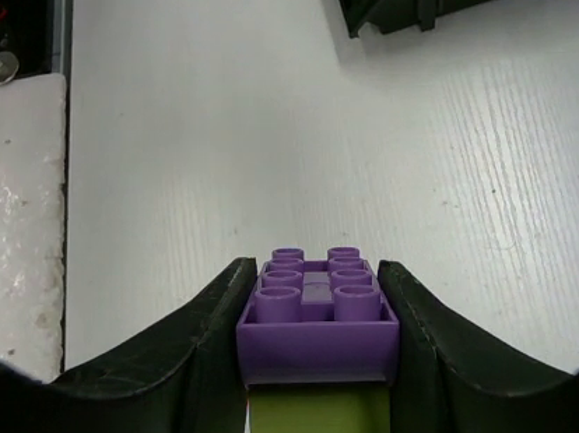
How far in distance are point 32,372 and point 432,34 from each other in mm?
360

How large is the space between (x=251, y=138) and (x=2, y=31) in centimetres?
24.0

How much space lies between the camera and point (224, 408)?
104 mm

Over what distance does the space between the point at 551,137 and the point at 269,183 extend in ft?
0.627

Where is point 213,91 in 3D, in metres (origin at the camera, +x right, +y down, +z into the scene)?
(-0.056, -0.093, 0.409)

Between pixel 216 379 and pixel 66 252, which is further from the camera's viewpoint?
pixel 66 252

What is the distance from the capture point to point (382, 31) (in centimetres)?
38.9

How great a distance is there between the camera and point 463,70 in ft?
1.240

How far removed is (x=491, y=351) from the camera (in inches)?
3.26

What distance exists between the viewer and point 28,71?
17.39 inches

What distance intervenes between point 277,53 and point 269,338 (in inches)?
13.23

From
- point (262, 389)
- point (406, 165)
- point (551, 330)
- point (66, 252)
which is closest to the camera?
point (262, 389)

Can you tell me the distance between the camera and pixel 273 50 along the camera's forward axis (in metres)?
0.410

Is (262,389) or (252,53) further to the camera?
(252,53)

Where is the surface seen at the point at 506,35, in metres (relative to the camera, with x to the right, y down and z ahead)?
(0.155, -0.129, 0.379)

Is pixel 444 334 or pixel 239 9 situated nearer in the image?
pixel 444 334

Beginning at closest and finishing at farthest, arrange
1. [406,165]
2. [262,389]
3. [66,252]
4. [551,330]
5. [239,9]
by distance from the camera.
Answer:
[262,389] < [551,330] < [406,165] < [66,252] < [239,9]

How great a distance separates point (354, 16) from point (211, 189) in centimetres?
15.3

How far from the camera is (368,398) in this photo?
11.4 centimetres

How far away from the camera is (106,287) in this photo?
0.381 m

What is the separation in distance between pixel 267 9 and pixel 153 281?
222 mm

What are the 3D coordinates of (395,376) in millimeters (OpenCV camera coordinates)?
(21, 32, 109)

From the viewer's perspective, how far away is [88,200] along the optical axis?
0.403 m
